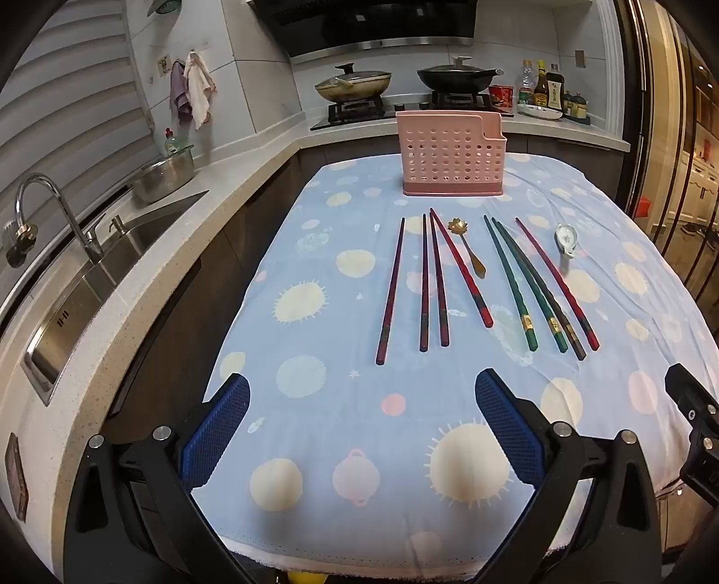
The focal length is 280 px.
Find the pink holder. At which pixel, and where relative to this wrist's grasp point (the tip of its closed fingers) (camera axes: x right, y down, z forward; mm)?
(452, 155), offset (150, -257, 263)

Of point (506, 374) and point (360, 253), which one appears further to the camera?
point (360, 253)

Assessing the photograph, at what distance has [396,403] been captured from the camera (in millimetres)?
206

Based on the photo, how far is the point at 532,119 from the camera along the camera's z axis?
71.7cm

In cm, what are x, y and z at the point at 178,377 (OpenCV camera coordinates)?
(-27.9, 13.1, 34.4)

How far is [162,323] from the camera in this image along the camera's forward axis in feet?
1.038

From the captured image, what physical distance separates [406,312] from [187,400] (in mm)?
368

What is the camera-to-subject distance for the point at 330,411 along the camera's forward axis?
0.210 m

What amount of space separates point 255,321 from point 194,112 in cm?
85.8

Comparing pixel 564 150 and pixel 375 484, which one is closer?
pixel 375 484

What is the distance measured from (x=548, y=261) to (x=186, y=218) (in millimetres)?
605

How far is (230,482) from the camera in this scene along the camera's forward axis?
167 millimetres

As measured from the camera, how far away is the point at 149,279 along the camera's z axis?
304mm

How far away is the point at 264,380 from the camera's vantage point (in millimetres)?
240

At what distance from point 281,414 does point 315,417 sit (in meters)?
0.030

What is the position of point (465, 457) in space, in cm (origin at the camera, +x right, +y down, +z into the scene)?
(7.5, 11.9, 16.3)

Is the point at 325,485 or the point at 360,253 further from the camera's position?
the point at 360,253

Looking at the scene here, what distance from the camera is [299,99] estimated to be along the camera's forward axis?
1.167 meters
